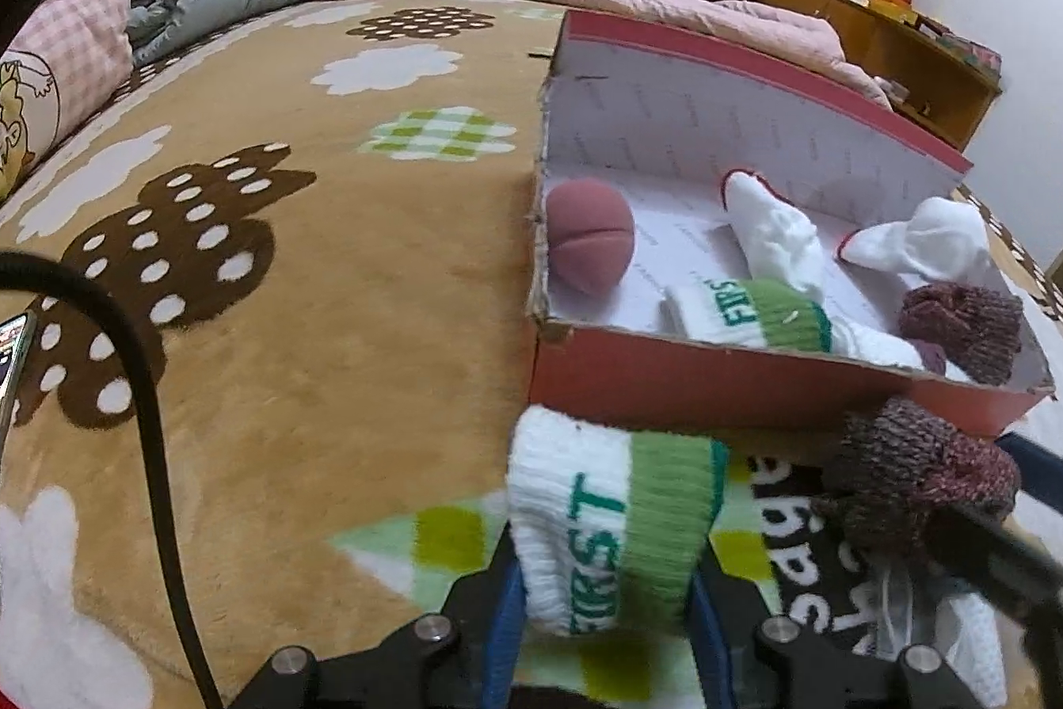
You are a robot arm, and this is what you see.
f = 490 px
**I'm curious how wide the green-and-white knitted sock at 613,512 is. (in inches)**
The physical width of the green-and-white knitted sock at 613,512 comes out to 1.6 inches.

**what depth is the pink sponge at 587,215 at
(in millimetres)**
The pink sponge at 587,215 is at a depth of 171 millimetres.

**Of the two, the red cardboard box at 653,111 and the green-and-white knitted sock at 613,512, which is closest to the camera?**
Between the red cardboard box at 653,111 and the green-and-white knitted sock at 613,512, the one more in the foreground is the green-and-white knitted sock.

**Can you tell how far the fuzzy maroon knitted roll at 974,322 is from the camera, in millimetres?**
In camera coordinates, the fuzzy maroon knitted roll at 974,322 has a depth of 182 millimetres.

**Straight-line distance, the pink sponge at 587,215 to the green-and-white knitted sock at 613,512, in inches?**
A straight line from the pink sponge at 587,215 to the green-and-white knitted sock at 613,512 would be 4.7 inches long.

